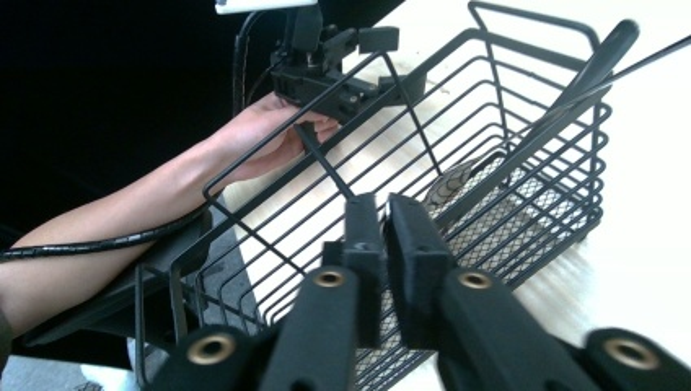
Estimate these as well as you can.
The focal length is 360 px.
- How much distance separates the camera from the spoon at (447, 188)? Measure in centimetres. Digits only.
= 22.2
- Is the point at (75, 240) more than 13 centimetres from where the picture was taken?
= Yes.
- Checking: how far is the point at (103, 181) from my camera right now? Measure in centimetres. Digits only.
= 108.2
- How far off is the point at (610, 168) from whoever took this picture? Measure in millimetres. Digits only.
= 237
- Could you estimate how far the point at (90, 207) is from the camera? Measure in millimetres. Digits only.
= 335
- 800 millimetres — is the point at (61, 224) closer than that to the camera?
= Yes.
